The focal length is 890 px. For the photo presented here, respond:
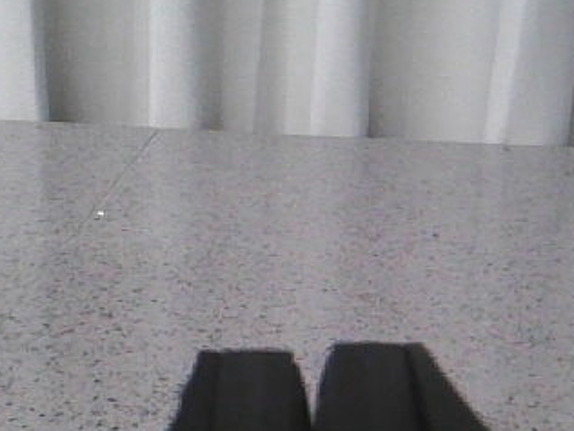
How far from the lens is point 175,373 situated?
0.360 m

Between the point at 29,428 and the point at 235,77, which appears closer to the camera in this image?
the point at 29,428

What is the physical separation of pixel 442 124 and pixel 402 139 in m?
0.034

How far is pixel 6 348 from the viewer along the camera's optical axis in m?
0.373

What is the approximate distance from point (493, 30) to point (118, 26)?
0.296 meters

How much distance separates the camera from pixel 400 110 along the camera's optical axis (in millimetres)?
721

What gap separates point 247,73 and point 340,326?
356 millimetres

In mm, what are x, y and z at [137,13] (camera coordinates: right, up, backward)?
(-119, 160, -703)

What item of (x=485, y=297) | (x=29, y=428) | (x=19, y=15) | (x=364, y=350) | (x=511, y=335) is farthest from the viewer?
(x=19, y=15)

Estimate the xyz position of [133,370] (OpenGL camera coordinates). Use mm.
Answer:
(-61, -61, -361)

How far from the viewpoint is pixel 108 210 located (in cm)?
53.2

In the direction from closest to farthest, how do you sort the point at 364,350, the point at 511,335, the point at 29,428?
the point at 364,350 < the point at 29,428 < the point at 511,335

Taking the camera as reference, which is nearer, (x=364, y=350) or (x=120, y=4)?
(x=364, y=350)

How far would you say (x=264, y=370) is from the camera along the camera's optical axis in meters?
0.102

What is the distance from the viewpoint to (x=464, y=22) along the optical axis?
69.2 centimetres

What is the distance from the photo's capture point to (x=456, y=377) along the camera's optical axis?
0.364 m

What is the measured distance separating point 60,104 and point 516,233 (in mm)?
393

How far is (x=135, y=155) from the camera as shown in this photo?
2.100 ft

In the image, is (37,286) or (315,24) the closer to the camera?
(37,286)

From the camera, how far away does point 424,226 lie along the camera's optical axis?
1.728 ft

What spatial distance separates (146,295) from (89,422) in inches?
4.18

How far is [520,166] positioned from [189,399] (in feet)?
1.928

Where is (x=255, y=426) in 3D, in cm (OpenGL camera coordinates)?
(-0.3, -2.1, -9.1)
